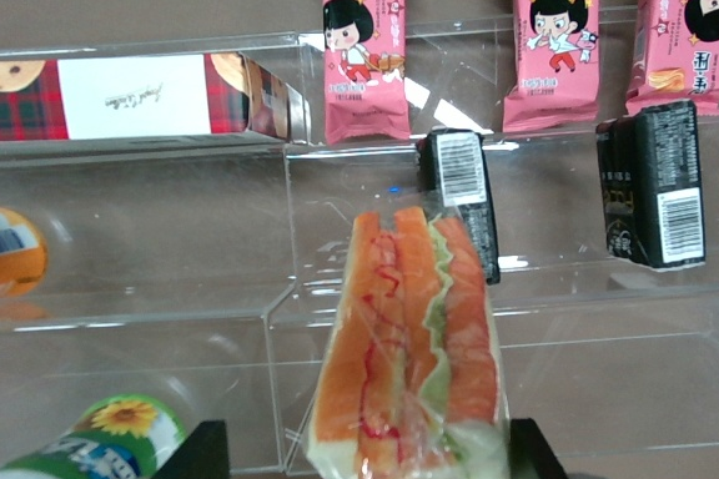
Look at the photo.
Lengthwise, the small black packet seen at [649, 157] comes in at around 2.8 inches.
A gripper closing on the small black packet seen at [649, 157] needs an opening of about 1.8 inches.
